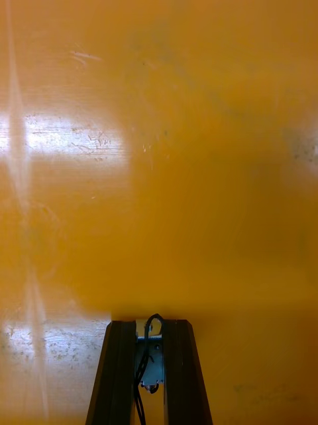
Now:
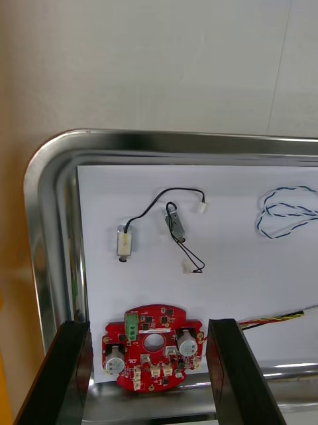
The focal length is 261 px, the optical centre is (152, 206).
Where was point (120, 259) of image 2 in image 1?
out of view
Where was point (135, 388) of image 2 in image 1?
out of view
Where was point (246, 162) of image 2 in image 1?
out of view
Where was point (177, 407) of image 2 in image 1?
out of view
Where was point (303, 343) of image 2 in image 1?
out of view
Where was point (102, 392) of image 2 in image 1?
out of view
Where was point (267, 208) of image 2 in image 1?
out of view
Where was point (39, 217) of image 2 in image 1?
out of view
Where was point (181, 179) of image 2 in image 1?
out of view
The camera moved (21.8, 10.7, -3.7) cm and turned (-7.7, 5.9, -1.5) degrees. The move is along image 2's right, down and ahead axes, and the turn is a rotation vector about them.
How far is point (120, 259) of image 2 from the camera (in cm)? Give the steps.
Same point in image 1: out of view, so can't triangulate
Depth by eye ~ 20.0 cm
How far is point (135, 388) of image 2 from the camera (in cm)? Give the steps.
Same point in image 1: out of view, so can't triangulate
Depth by eye ~ 23.4 cm
